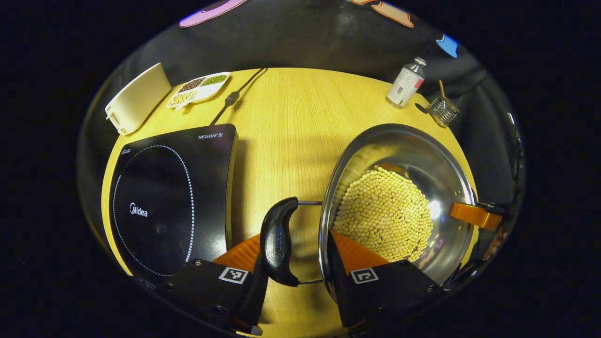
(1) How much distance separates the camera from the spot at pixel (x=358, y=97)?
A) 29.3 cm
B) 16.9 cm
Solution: A
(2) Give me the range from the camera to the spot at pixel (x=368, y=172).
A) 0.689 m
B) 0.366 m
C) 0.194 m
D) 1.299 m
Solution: C
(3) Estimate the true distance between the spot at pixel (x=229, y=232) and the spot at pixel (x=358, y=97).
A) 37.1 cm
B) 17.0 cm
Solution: A
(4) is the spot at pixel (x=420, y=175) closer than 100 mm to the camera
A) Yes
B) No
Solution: B
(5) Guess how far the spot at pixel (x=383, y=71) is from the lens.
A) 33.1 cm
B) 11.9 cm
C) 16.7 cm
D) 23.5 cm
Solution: A
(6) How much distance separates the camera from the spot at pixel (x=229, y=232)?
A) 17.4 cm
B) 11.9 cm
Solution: B
